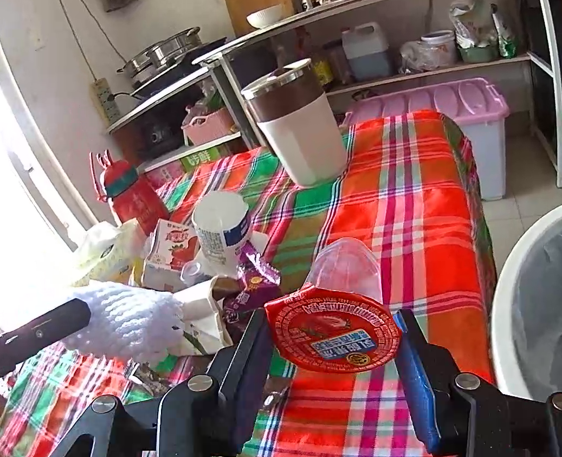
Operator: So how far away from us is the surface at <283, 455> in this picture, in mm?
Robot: 158 mm.
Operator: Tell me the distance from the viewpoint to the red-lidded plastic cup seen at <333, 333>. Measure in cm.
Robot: 10.0 cm.
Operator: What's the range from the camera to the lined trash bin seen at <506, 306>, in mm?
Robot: 160 mm.
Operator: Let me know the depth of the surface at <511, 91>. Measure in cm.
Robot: 100.8 cm.
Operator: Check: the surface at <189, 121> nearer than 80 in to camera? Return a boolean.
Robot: True
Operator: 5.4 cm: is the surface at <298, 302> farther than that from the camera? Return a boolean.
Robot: True
